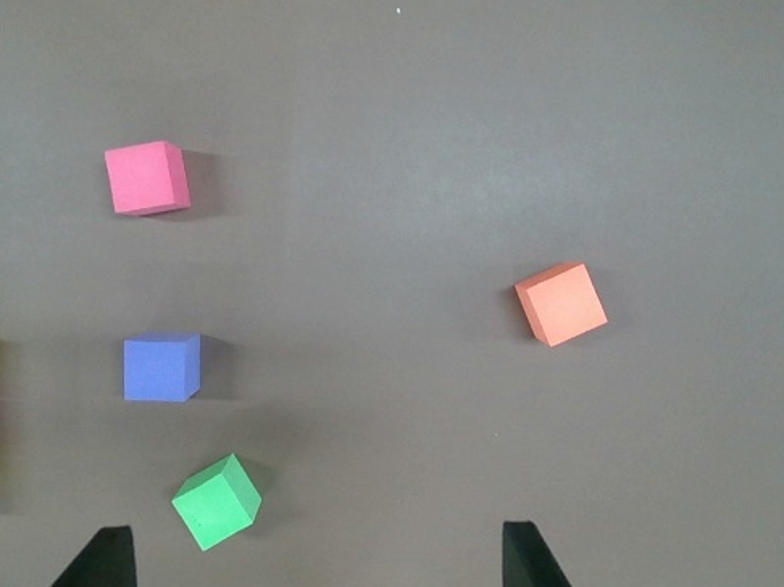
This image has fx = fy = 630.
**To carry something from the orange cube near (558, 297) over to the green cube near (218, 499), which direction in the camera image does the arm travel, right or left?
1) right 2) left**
2) left

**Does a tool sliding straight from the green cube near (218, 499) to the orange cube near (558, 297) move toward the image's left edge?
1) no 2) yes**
1) no

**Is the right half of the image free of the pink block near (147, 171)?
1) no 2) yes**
2) yes

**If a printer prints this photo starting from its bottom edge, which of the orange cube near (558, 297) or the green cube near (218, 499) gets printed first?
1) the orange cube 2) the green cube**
2) the green cube

